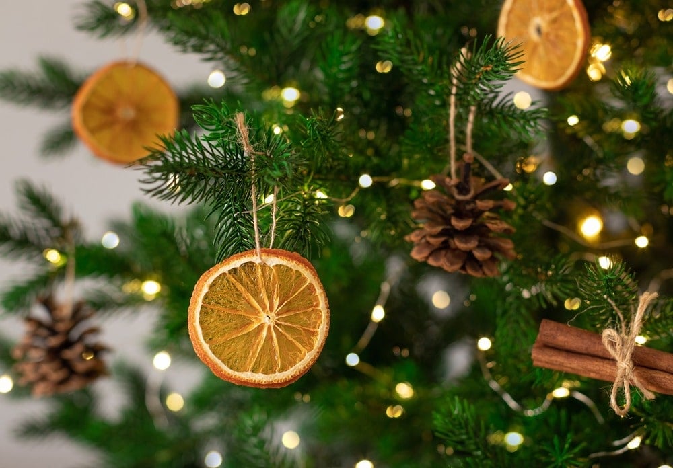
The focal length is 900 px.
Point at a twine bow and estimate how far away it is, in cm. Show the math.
Position in the image: (625, 354)
Edge pixels: (620, 415), (644, 292)
Apparent size = √((644 - 620)² + (415 - 292)²) = 125 px
Actual size ≈ 5.9 cm
Distance from the camera = focal length × actual size / apparent size = 900 × 5.9 / 125 = 42.5 cm
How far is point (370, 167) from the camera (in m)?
0.53
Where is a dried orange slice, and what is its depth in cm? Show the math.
Position in the image: (259, 317)
Edge pixels: (196, 352), (321, 285)
Apparent size = √((321 - 196)² + (352 - 285)²) = 142 px
Actual size ≈ 6.8 cm
Distance from the camera = focal length × actual size / apparent size = 900 × 6.8 / 142 = 43.1 cm
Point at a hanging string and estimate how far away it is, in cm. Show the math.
Position in the image: (254, 189)
Edge pixels: (241, 112), (261, 260)
Apparent size = √((261 - 241)² + (260 - 112)²) = 149 px
Actual size ≈ 6.8 cm
Distance from the camera = focal length × actual size / apparent size = 900 × 6.8 / 149 = 41.1 cm
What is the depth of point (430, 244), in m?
0.48
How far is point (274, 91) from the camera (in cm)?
58.9
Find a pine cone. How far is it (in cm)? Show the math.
Position in the image: (462, 226)
Edge pixels: (427, 191), (499, 274)
Apparent size = √((499 - 427)² + (274 - 191)²) = 110 px
Actual size ≈ 5.9 cm
Distance from the camera = focal length × actual size / apparent size = 900 × 5.9 / 110 = 48.3 cm
